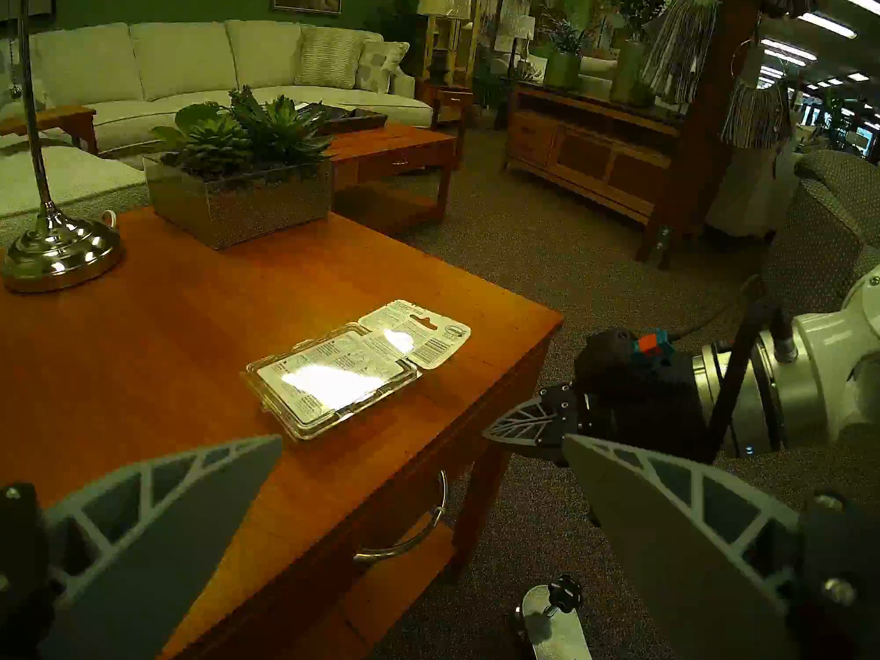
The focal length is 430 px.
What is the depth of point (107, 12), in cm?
208.5
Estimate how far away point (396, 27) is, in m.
3.42
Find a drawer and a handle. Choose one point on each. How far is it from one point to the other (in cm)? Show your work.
Drawer: at (530, 134), depth ~ 305.5 cm
Handle: at (366, 556), depth ~ 31.0 cm
Offset in the image plane ~ 179.3 cm
Depth offset = 305.5 - 31.0 = 274.5 cm
Straight-line distance = sqrt(offset in the image plane**2 + depth offset**2) = sqrt(179.3**2 + 274.5**2) = 327.9 cm
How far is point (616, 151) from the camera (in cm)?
250.9
